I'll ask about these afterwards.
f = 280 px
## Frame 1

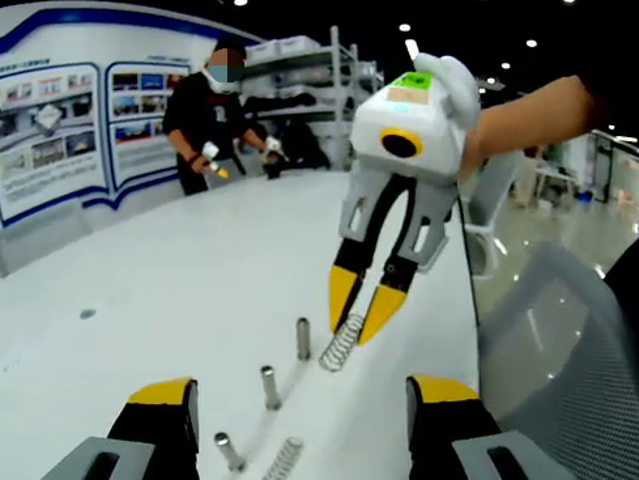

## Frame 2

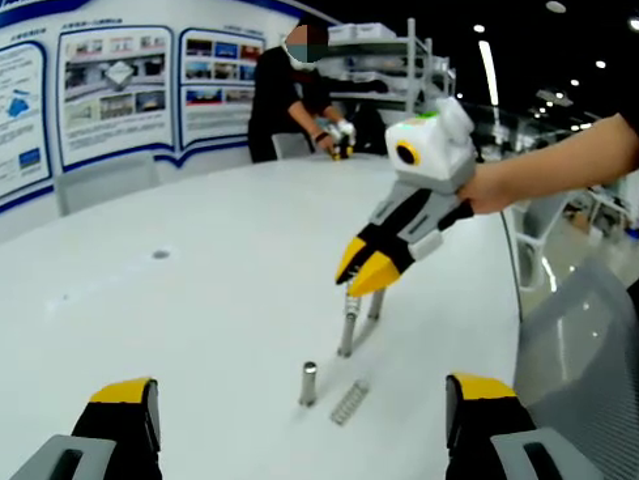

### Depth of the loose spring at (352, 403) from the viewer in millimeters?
236 millimeters

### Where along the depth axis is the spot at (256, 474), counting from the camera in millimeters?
164 millimeters

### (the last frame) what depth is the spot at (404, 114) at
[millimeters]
2404 millimeters

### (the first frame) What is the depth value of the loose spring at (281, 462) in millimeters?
182 millimeters

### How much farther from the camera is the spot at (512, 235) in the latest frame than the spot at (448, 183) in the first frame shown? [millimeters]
507 millimeters

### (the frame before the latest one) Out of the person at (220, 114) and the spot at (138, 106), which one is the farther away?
the spot at (138, 106)

